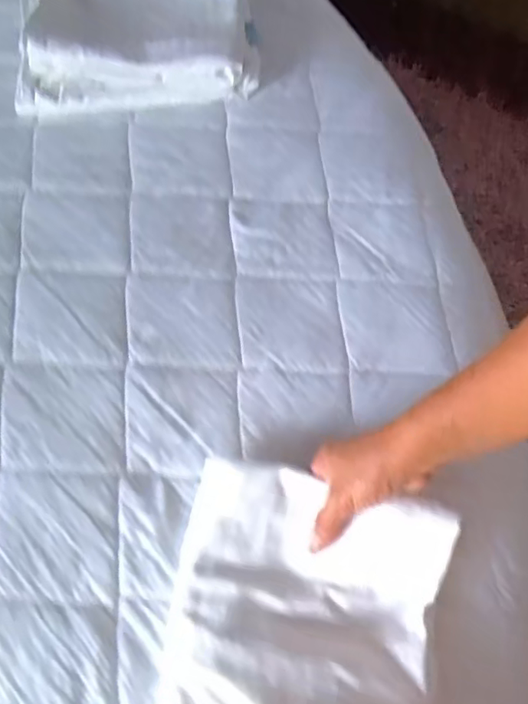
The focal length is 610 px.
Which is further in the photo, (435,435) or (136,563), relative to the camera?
(136,563)

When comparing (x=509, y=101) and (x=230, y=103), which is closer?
(x=230, y=103)

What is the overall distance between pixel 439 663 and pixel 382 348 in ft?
0.881

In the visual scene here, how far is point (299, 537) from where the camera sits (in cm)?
49.5

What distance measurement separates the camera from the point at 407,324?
1.955 feet

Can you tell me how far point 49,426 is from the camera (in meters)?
0.558

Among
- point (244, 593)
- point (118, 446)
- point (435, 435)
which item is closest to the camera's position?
point (435, 435)

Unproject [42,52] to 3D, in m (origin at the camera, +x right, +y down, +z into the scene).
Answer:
(-0.240, -0.326, 0.651)

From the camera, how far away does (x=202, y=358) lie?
0.588 meters

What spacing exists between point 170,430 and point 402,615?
0.248m

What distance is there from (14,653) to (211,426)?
0.753ft

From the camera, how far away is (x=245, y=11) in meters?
0.715

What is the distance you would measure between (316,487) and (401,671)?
0.147m

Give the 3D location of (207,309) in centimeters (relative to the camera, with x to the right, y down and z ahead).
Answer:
(-5.6, -4.2, 60.0)

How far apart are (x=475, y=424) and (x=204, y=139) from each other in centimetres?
46.0

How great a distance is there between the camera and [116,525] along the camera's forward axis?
1.750 feet

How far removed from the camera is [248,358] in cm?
58.8

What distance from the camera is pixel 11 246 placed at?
0.624 m

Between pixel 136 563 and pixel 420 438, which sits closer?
pixel 420 438

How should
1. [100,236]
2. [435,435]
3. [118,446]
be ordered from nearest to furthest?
[435,435]
[118,446]
[100,236]

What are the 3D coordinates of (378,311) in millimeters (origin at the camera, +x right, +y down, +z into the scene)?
(115, -41, 604)

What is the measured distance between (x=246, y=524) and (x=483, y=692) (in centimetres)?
22.9

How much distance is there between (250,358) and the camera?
23.14 inches
